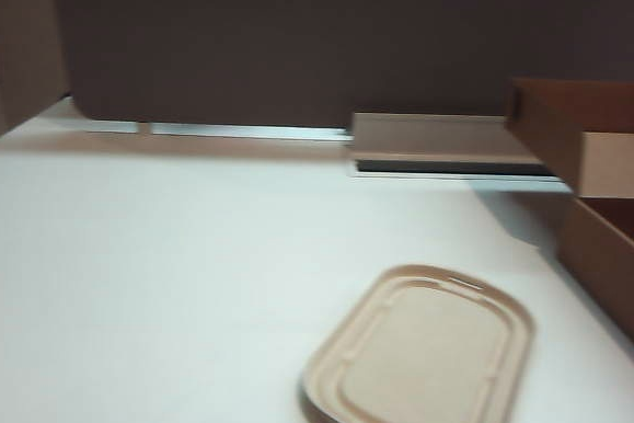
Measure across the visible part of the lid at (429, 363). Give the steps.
Actual size: about 12.1 cm
Edges: (335, 332), (513, 392)
Size in pixels = sqrt((513 - 335)^2 + (392 - 332)^2) = 188 px
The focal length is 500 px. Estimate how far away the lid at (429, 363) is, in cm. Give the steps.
Depth = focal length * actual size / size in pixels = 500 * 12.1 / 188 = 32.2 cm
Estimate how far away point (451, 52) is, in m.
0.70
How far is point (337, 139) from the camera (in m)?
0.77
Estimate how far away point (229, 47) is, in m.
0.70
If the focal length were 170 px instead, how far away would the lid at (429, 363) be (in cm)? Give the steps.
Depth = focal length * actual size / size in pixels = 170 * 12.1 / 188 = 10.9 cm
